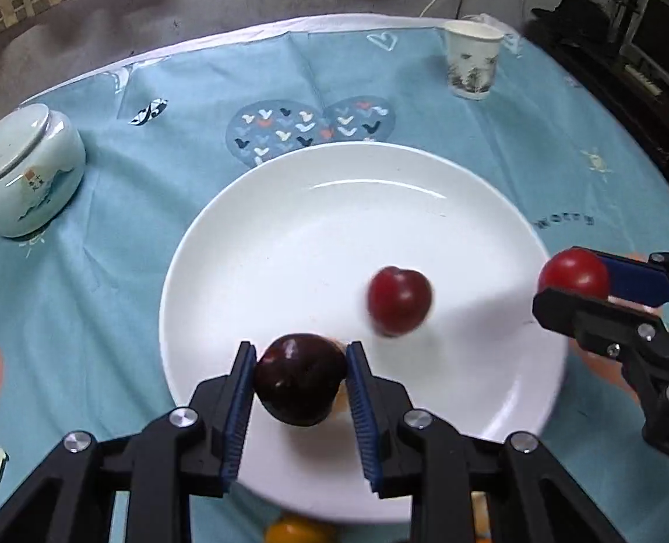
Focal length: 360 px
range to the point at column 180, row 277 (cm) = 21
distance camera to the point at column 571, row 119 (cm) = 35
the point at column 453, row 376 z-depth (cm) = 21
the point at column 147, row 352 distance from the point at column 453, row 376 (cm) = 20
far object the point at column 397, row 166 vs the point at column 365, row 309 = point at column 397, row 166
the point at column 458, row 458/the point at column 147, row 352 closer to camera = point at column 458, row 458
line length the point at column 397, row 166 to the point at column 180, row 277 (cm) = 18
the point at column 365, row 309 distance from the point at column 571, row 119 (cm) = 38
